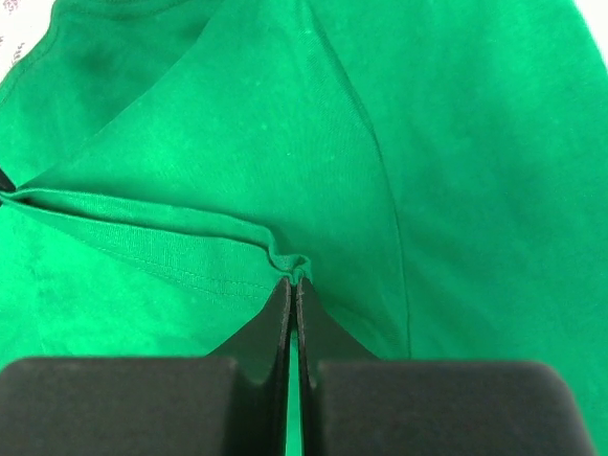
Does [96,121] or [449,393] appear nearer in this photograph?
[449,393]

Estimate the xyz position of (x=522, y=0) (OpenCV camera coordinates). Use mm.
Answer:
(77, -80, 145)

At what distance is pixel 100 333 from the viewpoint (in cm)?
23.7

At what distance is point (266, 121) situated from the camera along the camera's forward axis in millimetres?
171

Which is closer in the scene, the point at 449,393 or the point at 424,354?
the point at 449,393

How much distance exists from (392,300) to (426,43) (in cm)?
10.0

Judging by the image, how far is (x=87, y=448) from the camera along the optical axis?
0.029m

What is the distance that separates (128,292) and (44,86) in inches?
5.02

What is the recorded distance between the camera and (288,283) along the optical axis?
0.452 feet

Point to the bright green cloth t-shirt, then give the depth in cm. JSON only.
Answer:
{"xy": [466, 188], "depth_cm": 15.4}

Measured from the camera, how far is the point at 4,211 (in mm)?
252

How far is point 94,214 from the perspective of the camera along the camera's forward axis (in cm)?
17.9

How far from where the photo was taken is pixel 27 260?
0.821 feet

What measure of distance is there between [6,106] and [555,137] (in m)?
0.289

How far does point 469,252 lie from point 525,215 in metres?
0.023

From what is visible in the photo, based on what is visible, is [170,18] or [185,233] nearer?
[185,233]

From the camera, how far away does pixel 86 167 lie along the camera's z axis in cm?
18.3

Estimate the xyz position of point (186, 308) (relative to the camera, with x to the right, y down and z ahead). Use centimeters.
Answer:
(-6.1, 4.2, 21.4)
